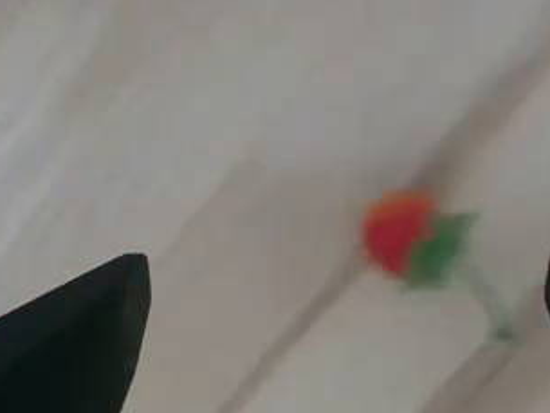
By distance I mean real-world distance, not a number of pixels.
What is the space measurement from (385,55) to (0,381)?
143 millimetres

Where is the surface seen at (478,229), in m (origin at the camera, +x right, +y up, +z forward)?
(0.061, -0.007, 0.173)

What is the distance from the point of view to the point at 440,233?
0.17m

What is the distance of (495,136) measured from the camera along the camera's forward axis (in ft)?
0.56

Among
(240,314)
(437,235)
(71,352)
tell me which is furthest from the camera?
(240,314)

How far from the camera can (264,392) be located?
0.19 m

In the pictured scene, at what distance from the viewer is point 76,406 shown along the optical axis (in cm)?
8.2

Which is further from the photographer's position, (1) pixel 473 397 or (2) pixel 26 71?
(2) pixel 26 71

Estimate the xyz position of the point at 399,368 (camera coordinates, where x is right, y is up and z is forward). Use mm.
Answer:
(39, -50, 182)

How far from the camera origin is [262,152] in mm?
188

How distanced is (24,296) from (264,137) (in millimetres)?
104

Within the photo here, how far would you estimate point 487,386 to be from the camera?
176 mm

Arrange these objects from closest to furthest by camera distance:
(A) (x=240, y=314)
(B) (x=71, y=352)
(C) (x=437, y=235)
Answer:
(B) (x=71, y=352) < (C) (x=437, y=235) < (A) (x=240, y=314)

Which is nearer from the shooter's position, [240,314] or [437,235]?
[437,235]

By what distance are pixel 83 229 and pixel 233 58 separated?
0.258 feet

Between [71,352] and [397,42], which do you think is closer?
[71,352]

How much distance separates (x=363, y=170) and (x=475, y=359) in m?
0.07

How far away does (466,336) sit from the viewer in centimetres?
17.7

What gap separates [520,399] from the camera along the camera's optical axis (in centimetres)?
17.4

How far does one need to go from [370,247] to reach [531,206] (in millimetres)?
49

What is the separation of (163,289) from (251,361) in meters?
0.04

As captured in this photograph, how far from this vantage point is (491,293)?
0.571 feet

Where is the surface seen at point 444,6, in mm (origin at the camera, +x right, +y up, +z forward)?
(51, 60, 170)
